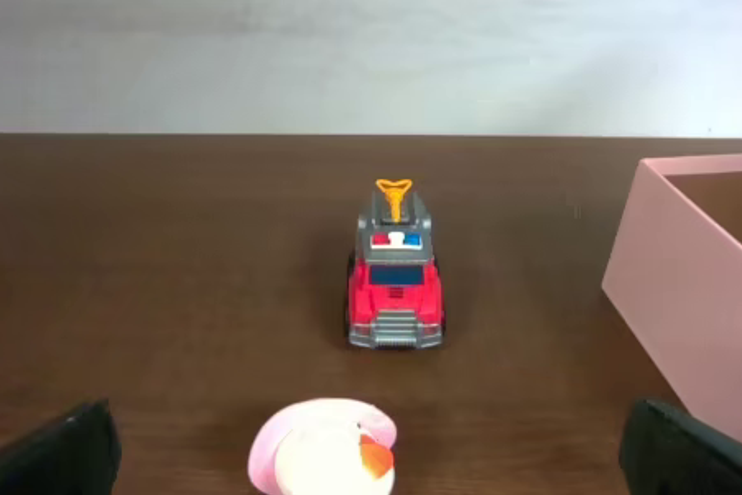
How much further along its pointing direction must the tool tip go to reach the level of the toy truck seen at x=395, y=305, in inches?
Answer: 8.0
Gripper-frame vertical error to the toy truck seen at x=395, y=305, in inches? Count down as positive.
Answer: 4.2
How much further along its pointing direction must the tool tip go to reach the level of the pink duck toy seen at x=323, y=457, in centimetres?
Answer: 9.4
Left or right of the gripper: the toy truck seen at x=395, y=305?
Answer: right
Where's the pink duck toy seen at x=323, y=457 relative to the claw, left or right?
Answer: left
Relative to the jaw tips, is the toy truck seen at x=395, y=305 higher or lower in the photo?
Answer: higher
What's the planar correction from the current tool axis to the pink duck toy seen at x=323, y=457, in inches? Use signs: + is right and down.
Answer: (-0.8, 4.5)
